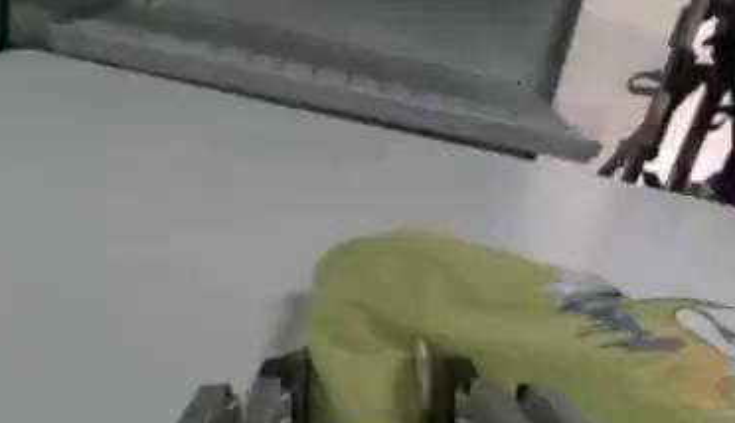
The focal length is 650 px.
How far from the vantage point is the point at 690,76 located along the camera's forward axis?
125.9 centimetres

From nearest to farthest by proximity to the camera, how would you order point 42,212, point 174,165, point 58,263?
point 58,263 < point 42,212 < point 174,165

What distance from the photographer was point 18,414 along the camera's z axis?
192 millimetres

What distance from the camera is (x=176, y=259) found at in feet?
0.99

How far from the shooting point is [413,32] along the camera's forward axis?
136.2 cm

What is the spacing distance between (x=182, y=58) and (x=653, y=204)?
73.1 centimetres

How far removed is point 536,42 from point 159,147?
3.647 ft

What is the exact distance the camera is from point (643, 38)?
1383 mm

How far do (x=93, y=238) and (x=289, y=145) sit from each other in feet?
0.74

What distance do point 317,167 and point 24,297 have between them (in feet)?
0.83

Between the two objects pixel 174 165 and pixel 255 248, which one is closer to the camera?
pixel 255 248

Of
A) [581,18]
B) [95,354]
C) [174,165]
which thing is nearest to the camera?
[95,354]

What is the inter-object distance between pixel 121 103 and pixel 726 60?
3.631 feet

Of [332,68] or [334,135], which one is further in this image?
[332,68]

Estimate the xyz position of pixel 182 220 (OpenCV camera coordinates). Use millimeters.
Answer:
(-99, 5, 342)

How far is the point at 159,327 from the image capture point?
250 mm

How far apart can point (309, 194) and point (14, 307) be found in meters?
0.21

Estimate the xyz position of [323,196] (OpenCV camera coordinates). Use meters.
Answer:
(-0.029, -0.010, 0.420)

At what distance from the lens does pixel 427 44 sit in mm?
1372

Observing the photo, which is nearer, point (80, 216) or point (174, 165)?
point (80, 216)

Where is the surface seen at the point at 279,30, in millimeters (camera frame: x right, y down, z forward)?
(-183, -372, 1334)

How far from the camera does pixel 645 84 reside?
1.38 metres

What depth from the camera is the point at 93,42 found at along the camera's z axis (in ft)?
3.26
